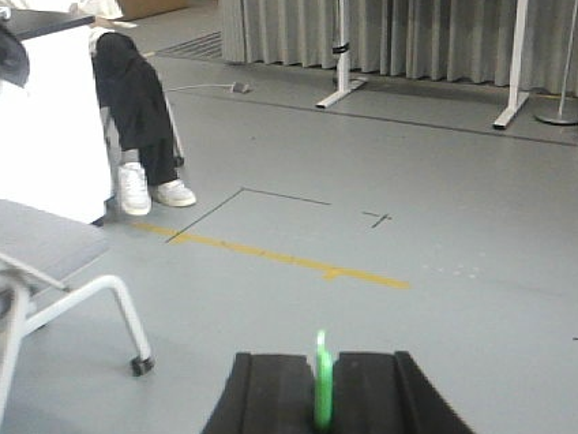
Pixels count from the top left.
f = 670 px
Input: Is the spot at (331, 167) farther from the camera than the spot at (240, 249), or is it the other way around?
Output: the spot at (331, 167)
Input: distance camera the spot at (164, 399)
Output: 5.5 ft
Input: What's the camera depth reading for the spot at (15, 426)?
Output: 5.3 ft
